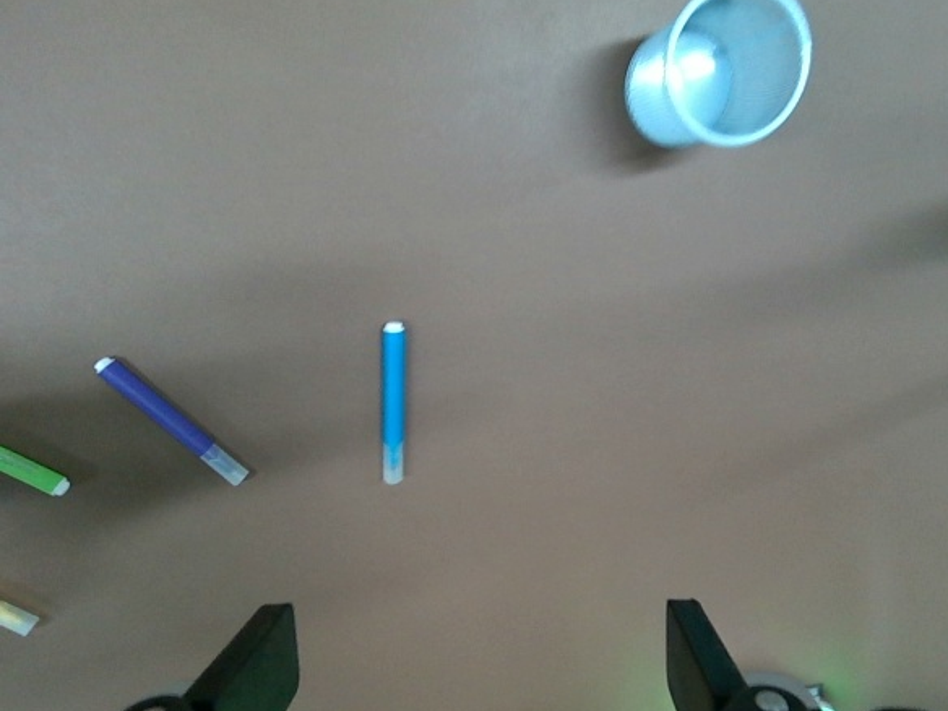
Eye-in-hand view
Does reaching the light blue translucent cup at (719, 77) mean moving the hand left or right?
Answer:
right
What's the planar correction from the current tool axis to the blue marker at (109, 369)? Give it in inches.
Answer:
You'd move 11.2 in left and 1.5 in up.
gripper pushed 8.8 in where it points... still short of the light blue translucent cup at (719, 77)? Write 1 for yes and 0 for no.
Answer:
1
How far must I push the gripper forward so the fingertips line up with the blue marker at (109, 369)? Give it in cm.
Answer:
29.3 cm more.
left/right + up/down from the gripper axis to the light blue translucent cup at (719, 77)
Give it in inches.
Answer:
It's 6.1 in right and 9.7 in up.
